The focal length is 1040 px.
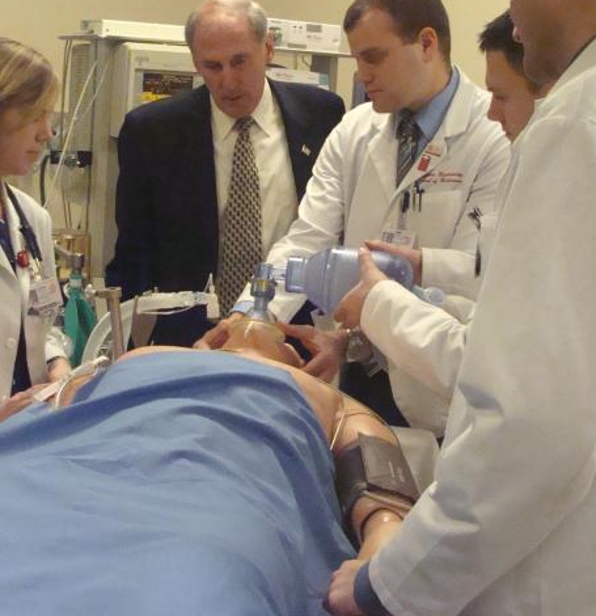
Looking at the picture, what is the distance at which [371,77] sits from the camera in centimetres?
242

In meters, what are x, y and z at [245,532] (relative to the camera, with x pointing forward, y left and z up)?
(1.29, 0.06, -0.28)

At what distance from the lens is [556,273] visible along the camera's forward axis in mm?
1080

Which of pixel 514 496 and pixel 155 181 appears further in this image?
pixel 155 181

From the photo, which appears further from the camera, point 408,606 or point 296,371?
point 296,371

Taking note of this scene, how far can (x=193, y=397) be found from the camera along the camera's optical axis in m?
1.67

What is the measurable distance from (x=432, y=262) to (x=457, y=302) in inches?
5.8

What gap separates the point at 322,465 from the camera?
5.73 feet

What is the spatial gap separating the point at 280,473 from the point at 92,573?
17.9 inches

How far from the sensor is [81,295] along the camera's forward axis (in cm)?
261

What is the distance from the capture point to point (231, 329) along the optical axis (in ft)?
7.47

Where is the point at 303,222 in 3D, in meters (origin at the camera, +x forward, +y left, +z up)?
(2.65, -0.01, 0.22)

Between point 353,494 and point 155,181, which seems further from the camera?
point 155,181

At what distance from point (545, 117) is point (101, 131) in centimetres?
281

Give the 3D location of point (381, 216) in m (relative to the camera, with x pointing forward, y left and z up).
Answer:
(2.51, -0.20, 0.22)

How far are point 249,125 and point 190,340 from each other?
2.05 ft

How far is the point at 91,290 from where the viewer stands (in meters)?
2.44

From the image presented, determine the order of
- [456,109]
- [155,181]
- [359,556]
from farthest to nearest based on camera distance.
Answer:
[155,181] → [456,109] → [359,556]

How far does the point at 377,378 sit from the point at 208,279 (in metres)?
0.58

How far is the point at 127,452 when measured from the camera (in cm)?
146

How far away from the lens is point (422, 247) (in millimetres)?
2482

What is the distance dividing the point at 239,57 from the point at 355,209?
1.84ft

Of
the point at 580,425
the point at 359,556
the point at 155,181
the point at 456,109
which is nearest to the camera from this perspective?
the point at 580,425
